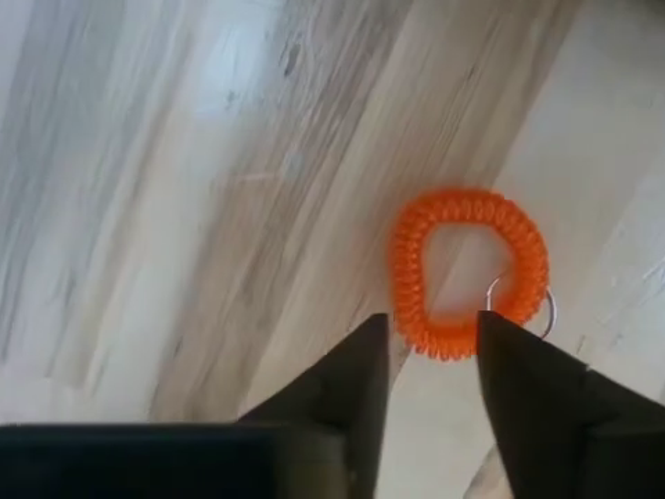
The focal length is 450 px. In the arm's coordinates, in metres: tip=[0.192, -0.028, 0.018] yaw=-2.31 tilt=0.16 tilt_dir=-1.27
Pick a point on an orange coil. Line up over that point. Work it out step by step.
Orange coil: pixel (478, 207)
Spot straight below the gripper: (422, 296)
Error right in the image ≈ 0.017 m
Error up in the image ≈ 0.028 m
Image right, in the arm's axes = (cos(yaw), sin(yaw)) = (cos(-2.31), sin(-2.31)) = (-0.674, -0.739)
Image up, in the arm's axes = (-sin(yaw), cos(yaw)) = (0.739, -0.674)
Move = error right × image right + error up × image up = 0.017 × (-0.674, -0.739) + 0.028 × (0.739, -0.674) = (0.009, -0.031) m
Target = tip + move = (0.192, -0.028) + (0.009, -0.031) = (0.201, -0.059) m
Distance to move = √(0.009² + (-0.031)²) = 0.032 m
Lined up to begin with (within 0.02 m)? 0.032 ≥ 0.02, so no
